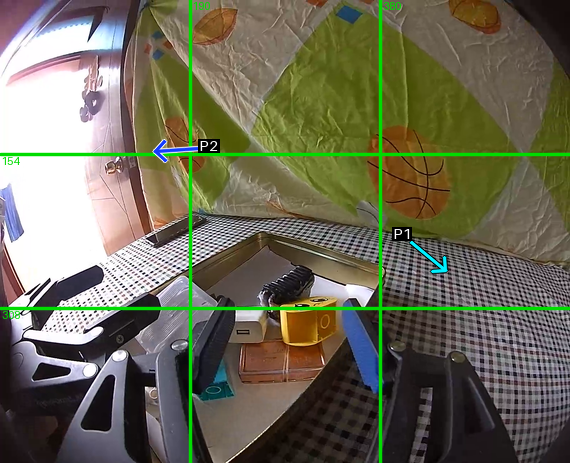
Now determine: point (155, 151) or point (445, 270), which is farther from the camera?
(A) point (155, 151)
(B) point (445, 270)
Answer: (A) point (155, 151)
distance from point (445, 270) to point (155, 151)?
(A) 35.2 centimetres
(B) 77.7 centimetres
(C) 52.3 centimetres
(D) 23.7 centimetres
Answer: (B) 77.7 centimetres
